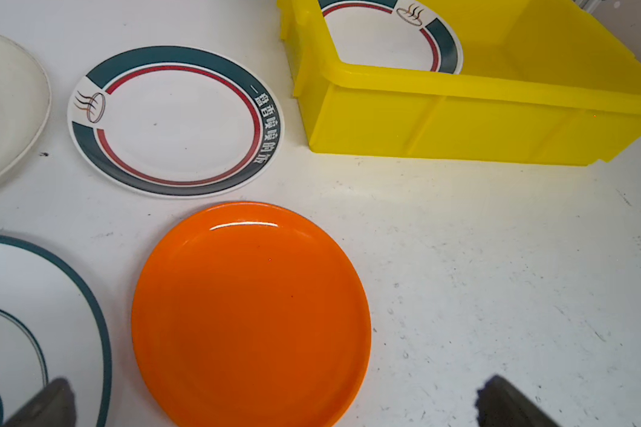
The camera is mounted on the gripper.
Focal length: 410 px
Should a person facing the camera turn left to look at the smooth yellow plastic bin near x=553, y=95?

Yes.

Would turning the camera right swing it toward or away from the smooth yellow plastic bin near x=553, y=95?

Toward.

